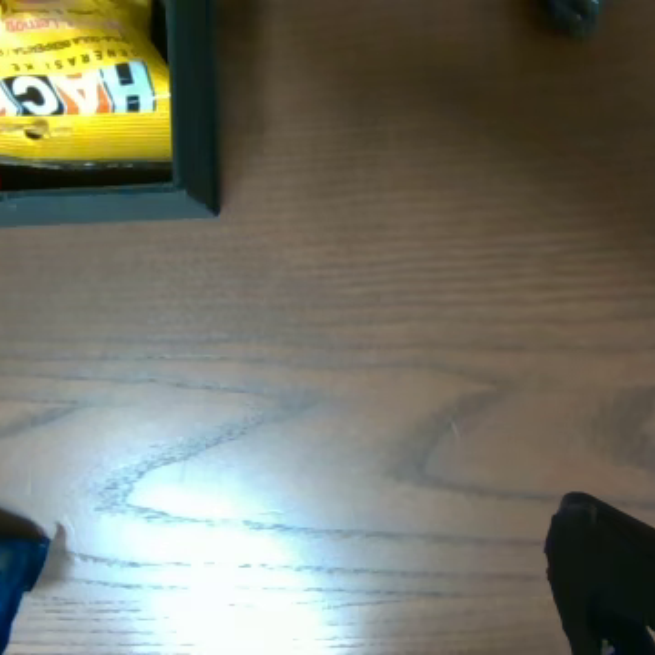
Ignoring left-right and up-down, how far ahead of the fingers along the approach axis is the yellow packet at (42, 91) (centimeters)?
Roughly 16.3 centimeters ahead of the tips.
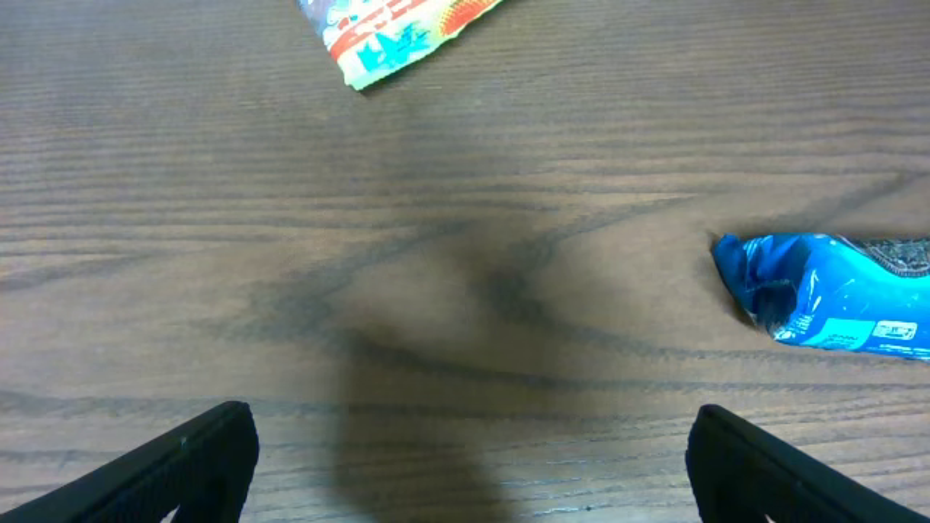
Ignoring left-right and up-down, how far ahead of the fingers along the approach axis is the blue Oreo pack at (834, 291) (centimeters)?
Roughly 7.2 centimeters ahead of the tips.
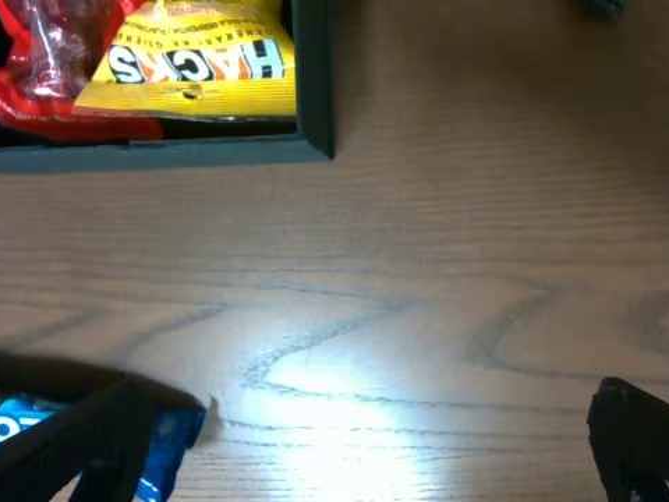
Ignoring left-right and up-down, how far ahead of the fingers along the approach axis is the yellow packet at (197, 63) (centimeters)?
Roughly 16.2 centimeters ahead of the tips.
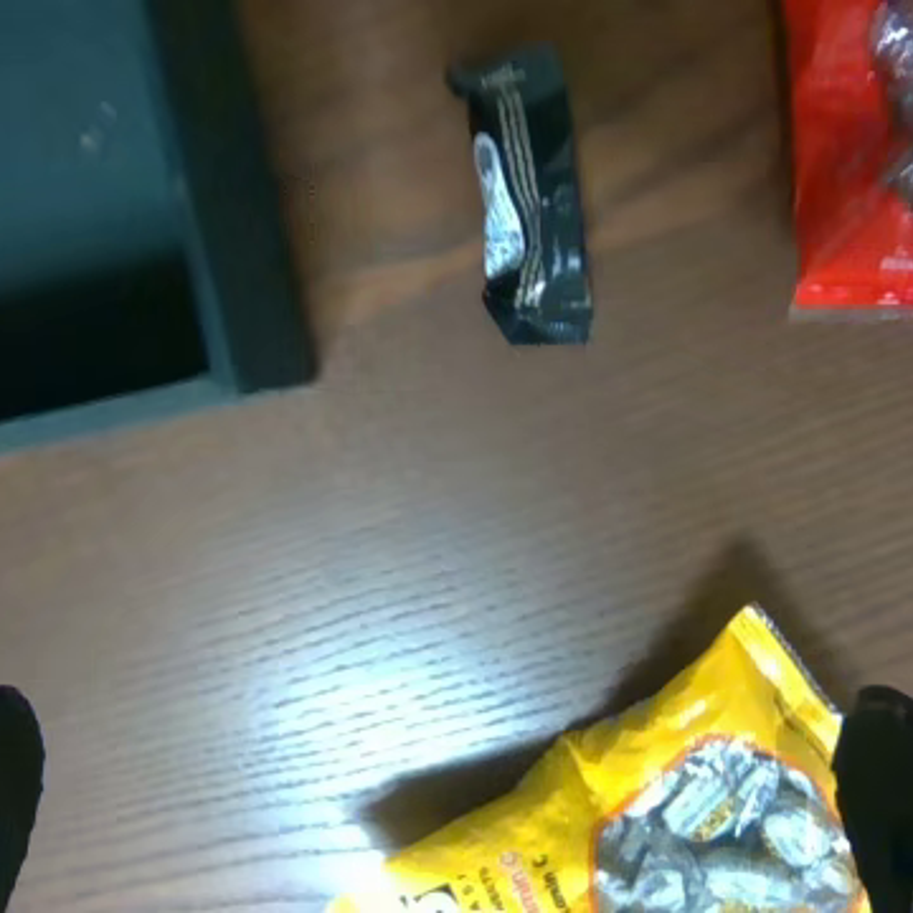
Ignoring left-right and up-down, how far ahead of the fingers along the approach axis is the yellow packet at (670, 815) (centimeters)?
Roughly 10.2 centimeters ahead of the tips.
